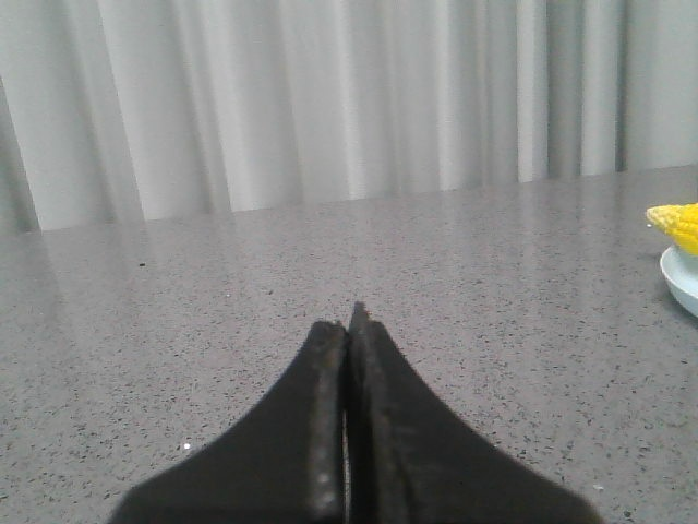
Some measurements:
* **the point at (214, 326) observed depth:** 40.7 cm
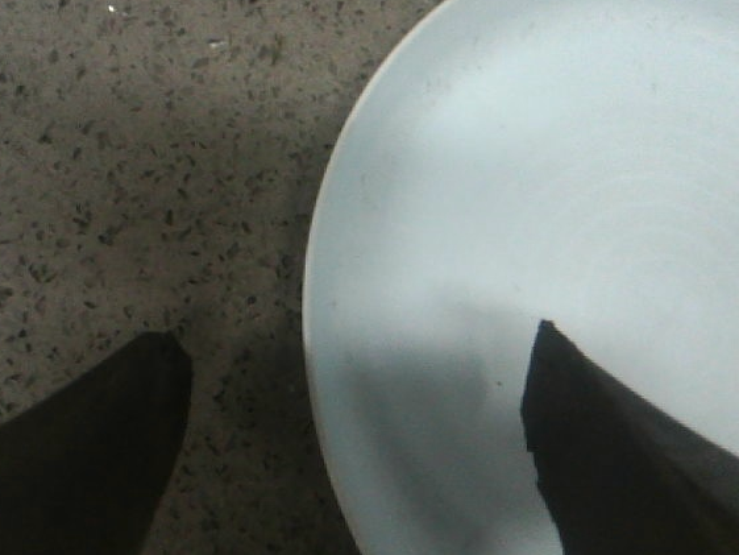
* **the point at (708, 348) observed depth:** 16.8 cm
